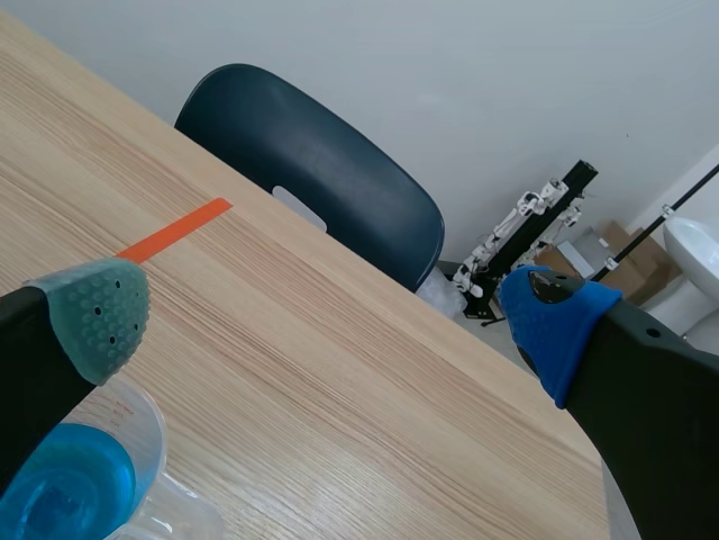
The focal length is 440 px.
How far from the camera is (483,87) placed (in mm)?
1386

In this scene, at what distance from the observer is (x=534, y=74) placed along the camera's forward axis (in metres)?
1.398

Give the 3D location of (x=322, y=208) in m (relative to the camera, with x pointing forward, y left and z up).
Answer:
(0.647, 0.064, 0.087)

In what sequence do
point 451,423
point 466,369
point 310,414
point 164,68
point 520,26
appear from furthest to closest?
point 520,26
point 164,68
point 466,369
point 451,423
point 310,414

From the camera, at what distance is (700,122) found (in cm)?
178.9

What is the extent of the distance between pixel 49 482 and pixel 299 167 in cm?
49.0

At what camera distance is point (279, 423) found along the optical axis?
362 millimetres

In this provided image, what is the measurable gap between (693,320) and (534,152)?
4.014 ft

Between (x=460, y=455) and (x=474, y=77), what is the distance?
1.223 meters

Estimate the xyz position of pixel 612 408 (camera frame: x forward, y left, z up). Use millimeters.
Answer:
(81, -46, -26)

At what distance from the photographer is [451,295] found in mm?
1884

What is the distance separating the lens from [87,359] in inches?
3.48

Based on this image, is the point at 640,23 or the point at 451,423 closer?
the point at 451,423

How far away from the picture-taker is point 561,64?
139.5cm

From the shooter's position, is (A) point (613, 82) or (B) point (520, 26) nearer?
(B) point (520, 26)

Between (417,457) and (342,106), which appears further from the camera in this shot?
(342,106)

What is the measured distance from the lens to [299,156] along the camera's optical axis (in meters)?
0.642

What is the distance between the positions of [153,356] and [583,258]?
7.688ft

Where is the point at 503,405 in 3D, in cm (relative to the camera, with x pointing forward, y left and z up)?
(51.6, -16.2, -16.2)

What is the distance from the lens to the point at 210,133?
0.652 m

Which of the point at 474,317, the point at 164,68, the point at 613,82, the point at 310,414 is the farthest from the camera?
the point at 474,317

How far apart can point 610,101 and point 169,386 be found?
1757 mm

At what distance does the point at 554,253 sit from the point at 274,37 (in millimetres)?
1751
